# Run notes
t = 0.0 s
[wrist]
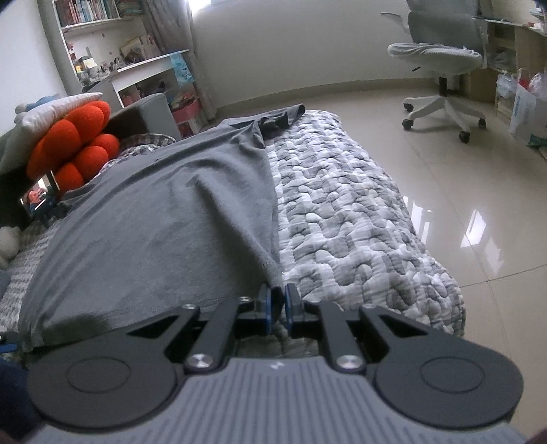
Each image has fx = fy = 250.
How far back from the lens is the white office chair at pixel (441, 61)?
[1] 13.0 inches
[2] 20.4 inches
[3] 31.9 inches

3

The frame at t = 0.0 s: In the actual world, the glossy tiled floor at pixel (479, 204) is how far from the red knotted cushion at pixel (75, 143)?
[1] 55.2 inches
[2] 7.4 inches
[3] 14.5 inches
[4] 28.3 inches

1

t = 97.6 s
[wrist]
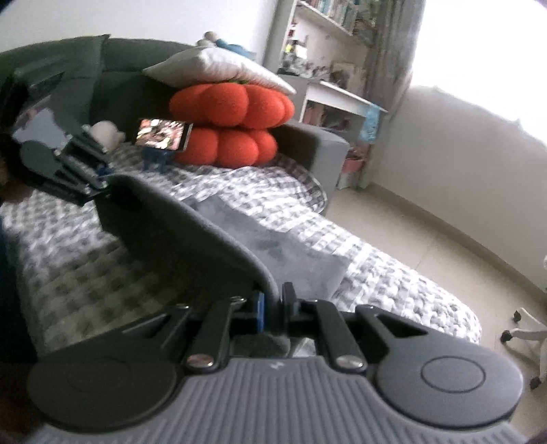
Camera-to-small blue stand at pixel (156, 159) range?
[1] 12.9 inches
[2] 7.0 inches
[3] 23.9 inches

3

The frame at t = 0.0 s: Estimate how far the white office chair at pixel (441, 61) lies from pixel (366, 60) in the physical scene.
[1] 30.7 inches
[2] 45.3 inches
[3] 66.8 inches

2

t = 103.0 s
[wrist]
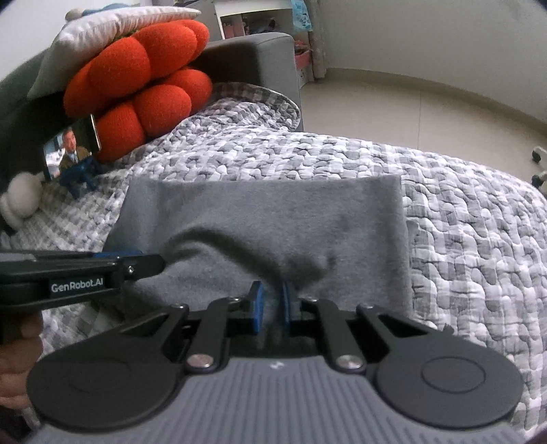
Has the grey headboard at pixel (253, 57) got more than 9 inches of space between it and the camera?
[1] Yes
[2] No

1

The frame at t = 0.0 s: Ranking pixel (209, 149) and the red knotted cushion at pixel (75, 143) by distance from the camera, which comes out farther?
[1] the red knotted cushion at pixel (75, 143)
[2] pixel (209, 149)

1

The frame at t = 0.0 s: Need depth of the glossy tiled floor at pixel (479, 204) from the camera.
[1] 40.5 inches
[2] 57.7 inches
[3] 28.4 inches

3

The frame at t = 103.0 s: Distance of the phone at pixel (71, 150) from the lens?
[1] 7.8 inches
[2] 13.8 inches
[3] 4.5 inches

2

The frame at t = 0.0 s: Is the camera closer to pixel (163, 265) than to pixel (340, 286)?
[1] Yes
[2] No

2

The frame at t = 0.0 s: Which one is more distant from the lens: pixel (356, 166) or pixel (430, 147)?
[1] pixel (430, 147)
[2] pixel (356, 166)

1

